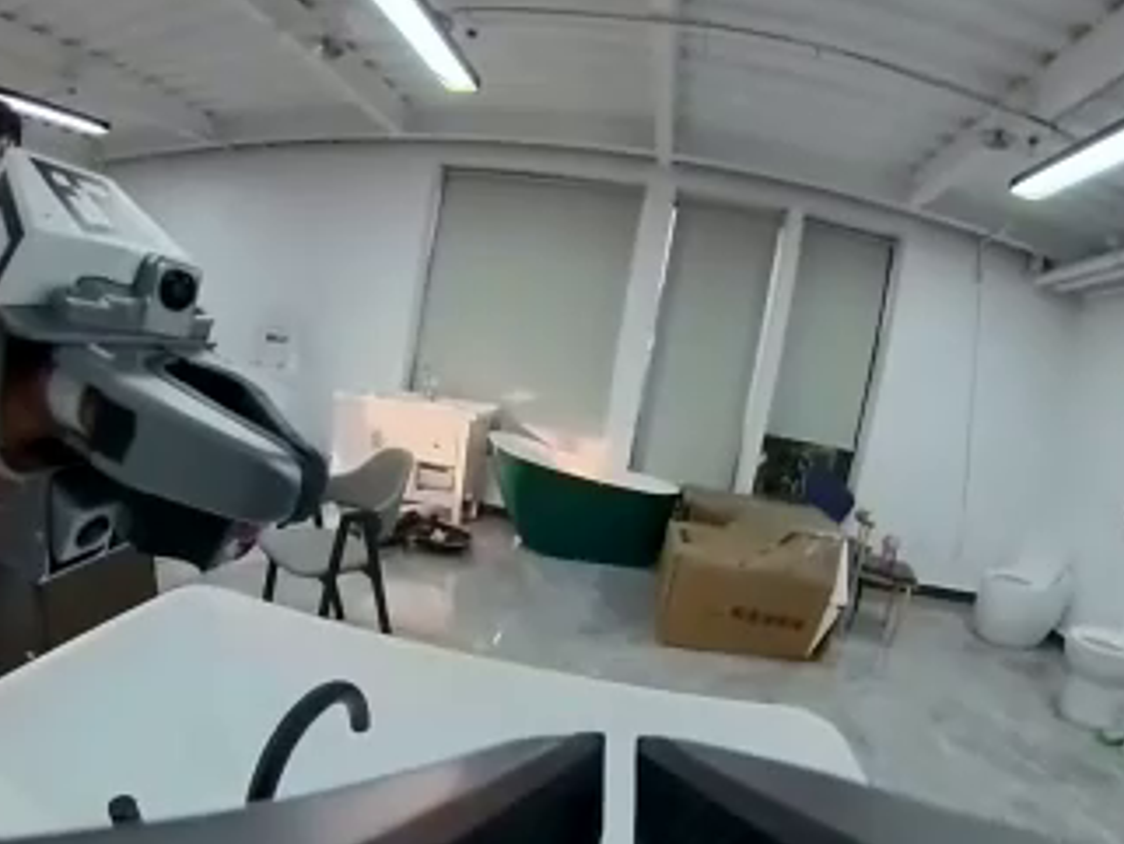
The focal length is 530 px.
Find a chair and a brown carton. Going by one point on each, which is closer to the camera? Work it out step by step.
Chair: at (355, 527), depth ≈ 168.7 cm
Brown carton: at (751, 579), depth ≈ 235.8 cm
Compare the depths: 168.7 < 235.8
Answer: chair
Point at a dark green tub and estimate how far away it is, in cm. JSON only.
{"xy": [593, 499], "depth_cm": 330.6}
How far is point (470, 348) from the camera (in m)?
3.978
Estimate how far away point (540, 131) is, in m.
3.321
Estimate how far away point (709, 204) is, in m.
3.664
